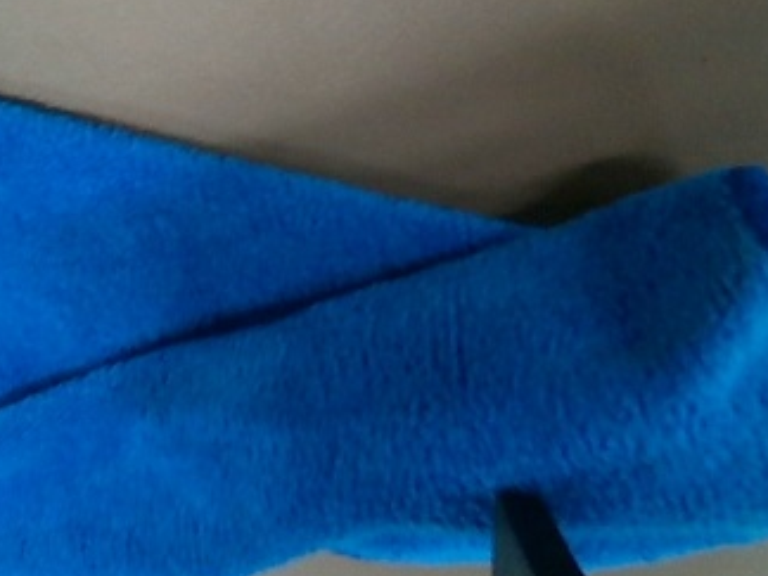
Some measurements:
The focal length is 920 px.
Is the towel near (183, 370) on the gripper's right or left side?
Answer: left
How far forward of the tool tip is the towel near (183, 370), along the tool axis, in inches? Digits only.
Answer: 1.1
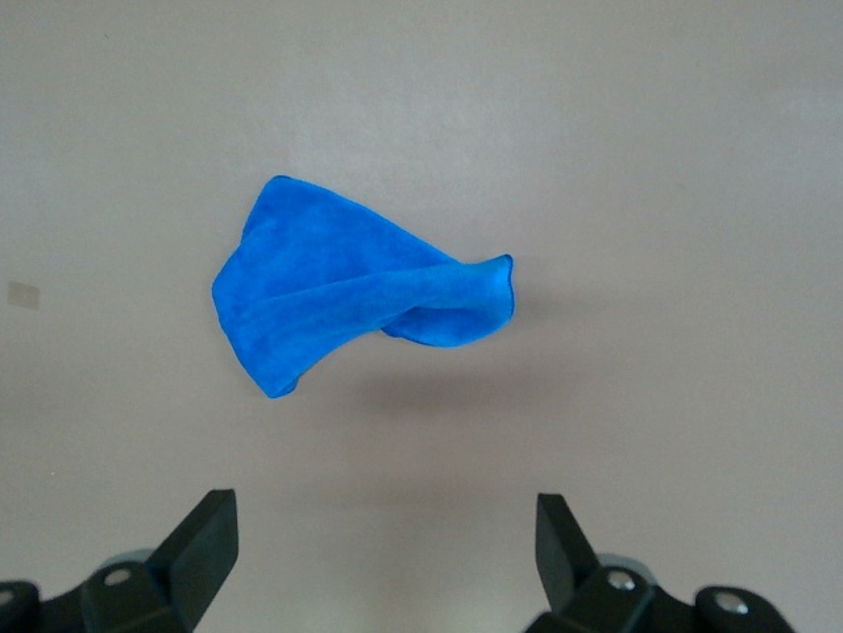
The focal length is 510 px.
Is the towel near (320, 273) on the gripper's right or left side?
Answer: left
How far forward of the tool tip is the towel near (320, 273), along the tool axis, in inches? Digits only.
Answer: 13.8
